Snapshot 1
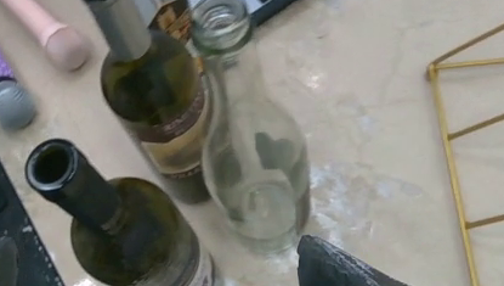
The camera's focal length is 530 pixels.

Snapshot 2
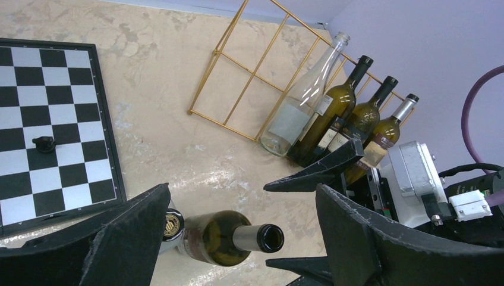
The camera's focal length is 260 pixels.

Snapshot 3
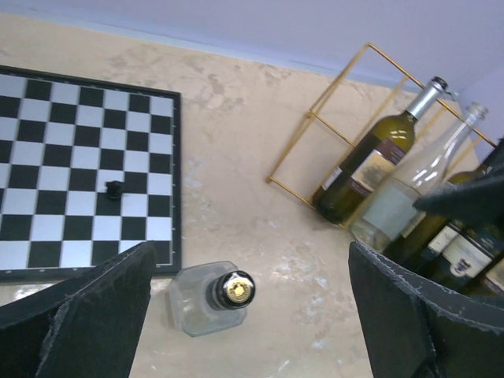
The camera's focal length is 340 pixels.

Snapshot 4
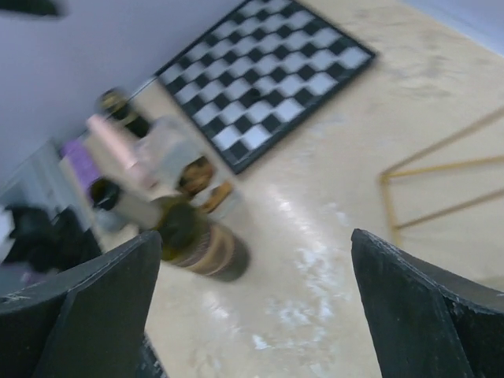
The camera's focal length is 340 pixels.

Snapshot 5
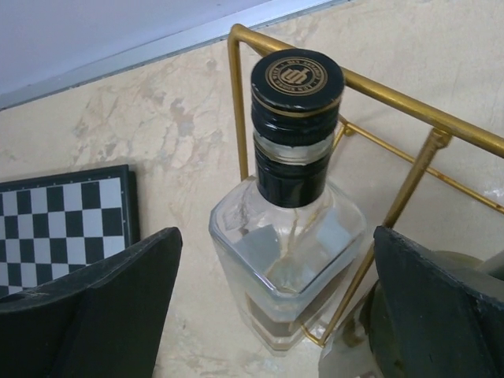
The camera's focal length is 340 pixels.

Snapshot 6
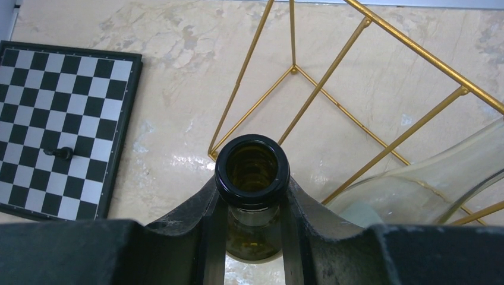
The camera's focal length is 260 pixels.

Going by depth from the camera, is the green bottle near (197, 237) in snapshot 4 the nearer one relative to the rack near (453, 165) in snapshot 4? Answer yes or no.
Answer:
Yes.
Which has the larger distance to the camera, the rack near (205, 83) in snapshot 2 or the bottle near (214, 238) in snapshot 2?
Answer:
The rack.
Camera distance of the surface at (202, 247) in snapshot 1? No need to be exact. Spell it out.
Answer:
Sixteen inches.
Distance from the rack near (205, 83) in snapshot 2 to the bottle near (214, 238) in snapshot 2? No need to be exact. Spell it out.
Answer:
Sixteen inches.
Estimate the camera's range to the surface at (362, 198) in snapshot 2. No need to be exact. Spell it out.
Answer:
Eleven inches.
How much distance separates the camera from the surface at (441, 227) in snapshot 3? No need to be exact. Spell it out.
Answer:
Twenty-two inches.
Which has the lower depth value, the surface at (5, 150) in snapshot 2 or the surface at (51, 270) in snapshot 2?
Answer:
The surface at (51, 270) in snapshot 2.
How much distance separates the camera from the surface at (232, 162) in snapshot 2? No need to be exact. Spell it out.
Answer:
Twenty-three inches.
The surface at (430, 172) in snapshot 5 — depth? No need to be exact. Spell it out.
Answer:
Eleven inches.
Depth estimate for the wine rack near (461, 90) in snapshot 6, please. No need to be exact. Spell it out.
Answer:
Seven inches.
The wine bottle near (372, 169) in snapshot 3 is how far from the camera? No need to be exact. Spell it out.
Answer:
Twenty-one inches.
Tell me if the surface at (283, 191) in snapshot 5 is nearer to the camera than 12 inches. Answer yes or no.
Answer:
Yes.
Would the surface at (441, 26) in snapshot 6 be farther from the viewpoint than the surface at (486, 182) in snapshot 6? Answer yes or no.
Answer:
Yes.
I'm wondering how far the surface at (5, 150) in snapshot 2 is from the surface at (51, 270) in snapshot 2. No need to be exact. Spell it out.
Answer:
Eighteen inches.
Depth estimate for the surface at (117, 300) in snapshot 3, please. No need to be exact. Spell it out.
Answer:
Four inches.
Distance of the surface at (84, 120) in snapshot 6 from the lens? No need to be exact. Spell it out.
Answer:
Eighteen inches.
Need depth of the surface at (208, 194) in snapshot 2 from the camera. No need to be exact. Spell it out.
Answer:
Twenty-one inches.
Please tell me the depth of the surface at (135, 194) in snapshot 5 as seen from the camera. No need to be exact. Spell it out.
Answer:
Seventeen inches.
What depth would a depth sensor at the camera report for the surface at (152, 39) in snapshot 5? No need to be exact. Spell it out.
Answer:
Seventeen inches.
